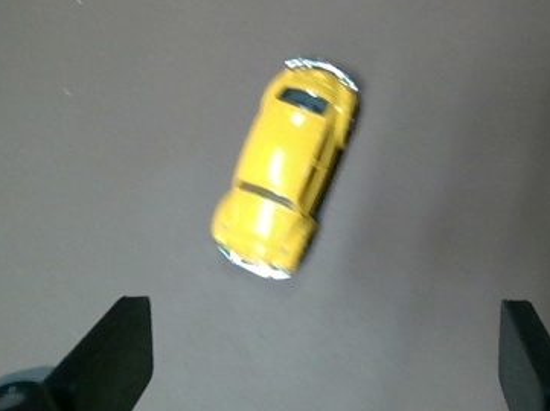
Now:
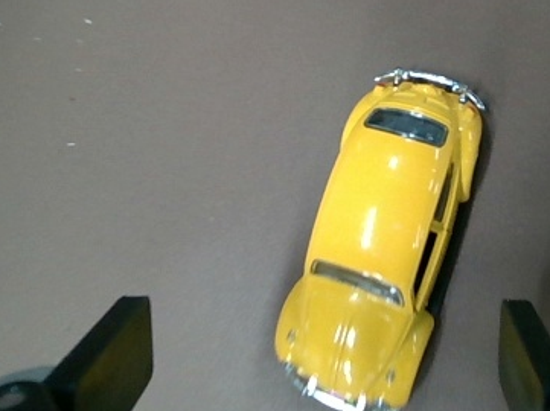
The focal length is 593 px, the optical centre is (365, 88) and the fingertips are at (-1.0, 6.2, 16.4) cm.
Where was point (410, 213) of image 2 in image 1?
[301, 157]
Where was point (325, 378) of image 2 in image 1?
[243, 252]
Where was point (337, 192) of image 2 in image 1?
[255, 140]
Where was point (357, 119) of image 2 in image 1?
[272, 92]
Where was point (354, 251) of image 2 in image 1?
[265, 177]
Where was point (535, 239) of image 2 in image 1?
[384, 175]
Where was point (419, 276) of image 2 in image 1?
[307, 193]
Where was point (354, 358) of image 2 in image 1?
[262, 242]
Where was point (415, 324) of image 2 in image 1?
[302, 223]
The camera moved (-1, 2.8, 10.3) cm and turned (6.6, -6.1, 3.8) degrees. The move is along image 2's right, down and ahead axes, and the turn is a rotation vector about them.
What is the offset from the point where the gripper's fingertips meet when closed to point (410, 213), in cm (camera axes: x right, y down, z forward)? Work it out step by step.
Same point in image 1: (301, 157)
Lens distortion: small
Corrected for the turn = (301, 157) rotated by (-6.6, 6.1, -3.8) degrees = (371, 229)
Disparity in x = 371 − 410 = -39 px
Pixels from centre = 371 − 365 = 6 px
Depth = (focal length × move right − pixels from centre × move ahead) ÷ disparity = (593 × (-1) − 6 × 10.3) ÷ (-39) = (-593 − 61.8) ÷ (-39) = -654.8 ÷ (-39) = 16.8 cm
Right of the camera = (x − centre x) × depth ÷ focal length = (410 − 365) × 16.8 ÷ 593 = 1.3 cm
Down from the camera = (y − centre y) × depth ÷ focal length = (213 − 88) × 16.8 ÷ 593 = 3.5 cm
From the fingertips = (right, down, depth) − fingertips = (1.3, 3.5, 16.8) − (-1.0, 6.2, 16.4) = (2.3, -2.7, 0.4) cm
Between the fingers? no
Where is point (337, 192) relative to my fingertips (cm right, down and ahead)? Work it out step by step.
Same point in image 1: (255, 140)
Lens distortion: small, but the shift is too small to rely on once the turn is undone
Estimated depth ≈ 17.9 cm
Right of the camera = (x − centre x) × depth ÷ focal length = (337 − 365) × 17.9 ÷ 593 = -0.8 cm
Down from the camera = (y − centre y) × depth ÷ focal length = (192 − 88) × 17.9 ÷ 593 = 3.1 cm
From the fingertips = (right, down, depth) − fingertips = (-0.8, 3.1, 17.9) − (-1.0, 6.2, 16.4) = (0.2, -3.1, 1.5) cm
Between the fingers? no
